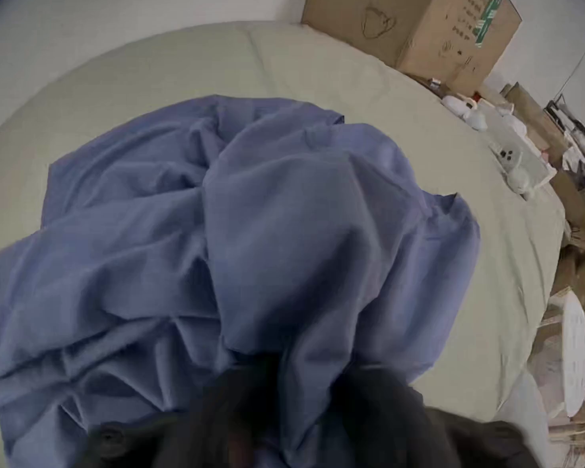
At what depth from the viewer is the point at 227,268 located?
0.308ft

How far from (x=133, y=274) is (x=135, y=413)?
0.081 meters

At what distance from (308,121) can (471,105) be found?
20.79 inches

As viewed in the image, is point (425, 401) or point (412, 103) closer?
point (425, 401)

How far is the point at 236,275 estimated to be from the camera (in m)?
0.093

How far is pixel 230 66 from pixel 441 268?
39.0 centimetres

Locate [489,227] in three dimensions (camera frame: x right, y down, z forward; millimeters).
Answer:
(233, -15, 202)

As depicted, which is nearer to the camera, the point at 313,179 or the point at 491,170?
the point at 313,179

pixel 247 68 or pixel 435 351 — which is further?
pixel 247 68

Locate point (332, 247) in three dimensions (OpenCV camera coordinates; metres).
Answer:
(0.016, 0.006, 0.091)

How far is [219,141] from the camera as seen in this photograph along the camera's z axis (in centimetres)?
17.3

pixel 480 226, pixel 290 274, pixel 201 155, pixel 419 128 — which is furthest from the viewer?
pixel 419 128

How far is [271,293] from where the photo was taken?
9.2 cm

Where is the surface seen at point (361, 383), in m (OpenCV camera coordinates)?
(0.026, 0.057, 0.071)

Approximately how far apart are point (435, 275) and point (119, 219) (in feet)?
0.713

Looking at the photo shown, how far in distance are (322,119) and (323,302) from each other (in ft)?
0.541

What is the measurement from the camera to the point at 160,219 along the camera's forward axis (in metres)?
0.121

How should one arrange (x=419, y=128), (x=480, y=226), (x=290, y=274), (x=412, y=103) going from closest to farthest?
(x=290, y=274)
(x=480, y=226)
(x=419, y=128)
(x=412, y=103)

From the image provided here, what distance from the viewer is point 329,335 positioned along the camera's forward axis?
0.083 meters

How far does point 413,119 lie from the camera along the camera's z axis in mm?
293

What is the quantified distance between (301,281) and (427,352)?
0.101 metres

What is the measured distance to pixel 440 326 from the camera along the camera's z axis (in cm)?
11.9

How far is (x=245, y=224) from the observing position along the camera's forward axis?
9.9cm
